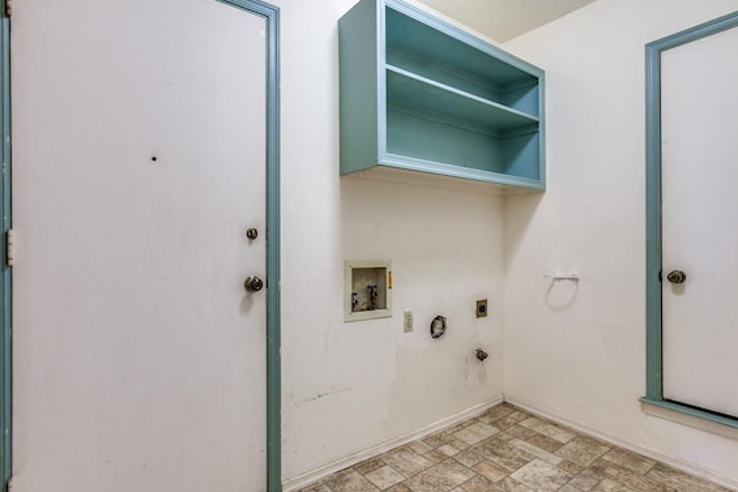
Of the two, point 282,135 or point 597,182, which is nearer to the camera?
point 282,135

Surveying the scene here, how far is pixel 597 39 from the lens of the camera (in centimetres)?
213

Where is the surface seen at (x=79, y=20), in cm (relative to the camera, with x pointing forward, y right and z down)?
(117, -94, -73)

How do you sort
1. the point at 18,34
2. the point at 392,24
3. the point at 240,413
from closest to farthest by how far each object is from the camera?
the point at 18,34
the point at 240,413
the point at 392,24

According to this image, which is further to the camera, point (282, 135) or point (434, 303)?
point (434, 303)

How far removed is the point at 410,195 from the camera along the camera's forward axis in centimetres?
207

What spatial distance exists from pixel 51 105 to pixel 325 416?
62.9 inches

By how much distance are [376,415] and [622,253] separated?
158cm

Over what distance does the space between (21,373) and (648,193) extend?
2700mm

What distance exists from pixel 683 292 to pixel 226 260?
2.13 m

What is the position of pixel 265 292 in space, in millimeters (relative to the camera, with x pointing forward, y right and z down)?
(1550, -437, 198)

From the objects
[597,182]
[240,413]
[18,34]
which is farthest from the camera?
[597,182]

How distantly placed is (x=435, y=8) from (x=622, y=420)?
2.56 m

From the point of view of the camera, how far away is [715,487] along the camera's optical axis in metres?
1.70

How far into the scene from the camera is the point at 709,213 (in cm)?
175

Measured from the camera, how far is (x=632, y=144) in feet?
6.55

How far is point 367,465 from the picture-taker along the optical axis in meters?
1.83

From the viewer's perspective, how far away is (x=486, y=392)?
2.49 m

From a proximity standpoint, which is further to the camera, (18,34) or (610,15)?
(610,15)

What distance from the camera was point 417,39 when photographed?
1918mm

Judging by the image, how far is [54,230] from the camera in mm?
1142

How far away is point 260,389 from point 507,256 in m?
1.83

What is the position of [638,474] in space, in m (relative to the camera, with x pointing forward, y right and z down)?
(1.79, 1.27, 1.08)
